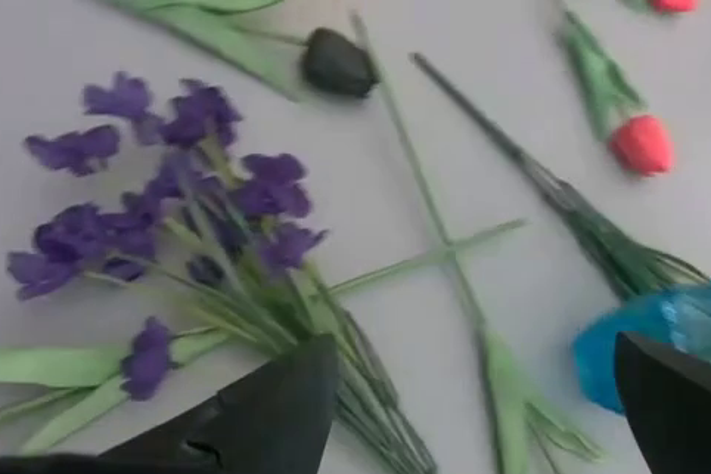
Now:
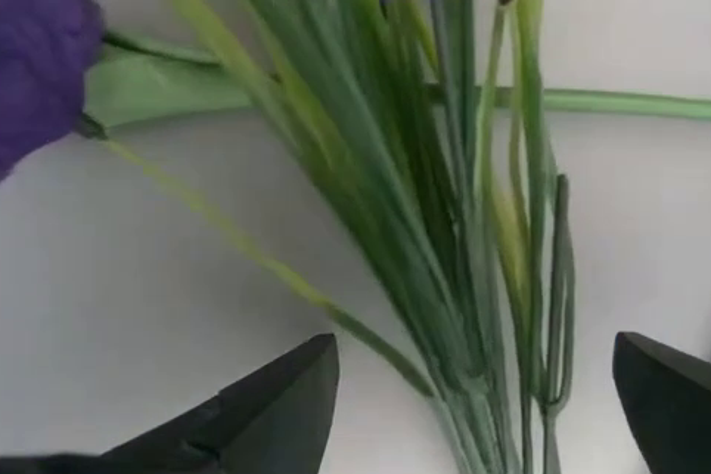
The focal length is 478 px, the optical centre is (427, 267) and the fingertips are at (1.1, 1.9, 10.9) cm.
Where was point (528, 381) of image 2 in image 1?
[382, 401]
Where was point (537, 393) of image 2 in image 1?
[389, 404]
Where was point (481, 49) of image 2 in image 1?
[300, 285]
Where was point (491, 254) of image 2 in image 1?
[339, 353]
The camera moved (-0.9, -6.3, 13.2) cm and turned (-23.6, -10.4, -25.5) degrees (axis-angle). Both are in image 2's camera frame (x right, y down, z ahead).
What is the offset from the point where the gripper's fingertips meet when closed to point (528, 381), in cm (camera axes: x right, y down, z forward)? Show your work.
Match in image 1: (382, 401)
Lens distortion: small
Without the rotation = (382, 401) rotated by (23.6, 10.4, 25.5) degrees = (459, 194)
Parallax in y = 194 - 381 = -187 px
Pixels from centre = 194 - 267 = -73 px
Depth = (focal length * move down - pixels from centre * move ahead) / parallax = (478 * (-6.3) - (-73) * 13.2) / (-187) = (-3011.4 - (-963.6)) / (-187) = -2047.8 / (-187) = 11.0 cm
Right of the camera = (x - centre x) * depth / focal length = (528 - 427) * 11.0 / 478 = 2.3 cm
Down from the camera = (y - centre y) * depth / focal length = (381 - 267) * 11.0 / 478 = 2.6 cm
From the fingertips = (right, down, depth) - fingertips = (2.3, 2.6, 11.0) - (1.1, 1.9, 10.9) = (1.2, 0.7, 0.1) cm
Between the fingers? yes
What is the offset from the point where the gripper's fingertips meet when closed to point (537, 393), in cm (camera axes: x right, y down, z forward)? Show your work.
Match in image 1: (389, 404)
Lens distortion: small
Without the rotation = (389, 404) rotated by (23.6, 10.4, 25.5) degrees = (464, 199)
Parallax in y = 199 - 393 = -194 px
Pixels from centre = 199 - 267 = -68 px
Depth = (focal length * move down - pixels from centre * move ahead) / parallax = (478 * (-6.3) - (-68) * 13.2) / (-194) = (-3011.4 - (-897.6)) / (-194) = -2113.8 / (-194) = 10.9 cm
Right of the camera = (x - centre x) * depth / focal length = (537 - 427) * 10.9 / 478 = 2.5 cm
Down from the camera = (y - centre y) * depth / focal length = (393 - 267) * 10.9 / 478 = 2.9 cm
From the fingertips = (right, down, depth) - fingertips = (2.5, 2.9, 10.9) - (1.1, 1.9, 10.9) = (1.4, 1.0, 0.0) cm
Between the fingers? yes
